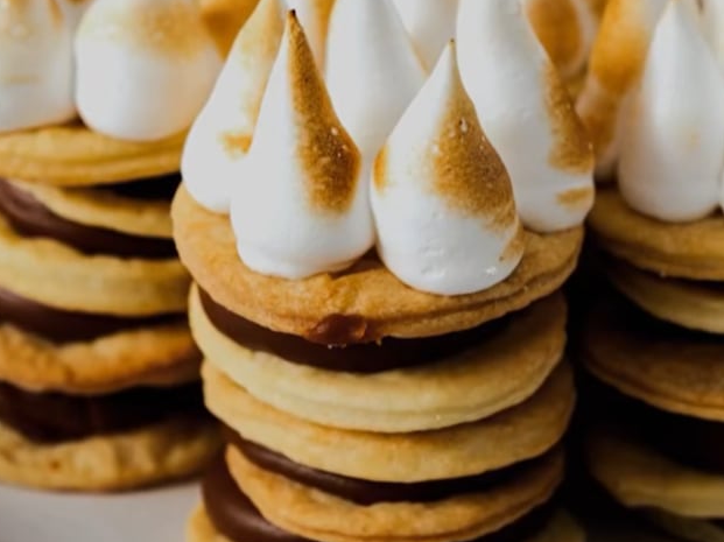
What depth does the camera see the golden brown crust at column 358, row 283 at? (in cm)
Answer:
roughly 36.6 cm
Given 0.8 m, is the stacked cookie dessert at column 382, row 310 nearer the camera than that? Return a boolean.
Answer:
true
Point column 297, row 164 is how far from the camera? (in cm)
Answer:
roughly 36.3 cm
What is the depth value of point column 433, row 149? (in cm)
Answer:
roughly 36.1 cm
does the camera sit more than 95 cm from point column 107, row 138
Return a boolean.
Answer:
false
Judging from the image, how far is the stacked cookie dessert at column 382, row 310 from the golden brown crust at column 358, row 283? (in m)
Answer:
roughly 0.006 m
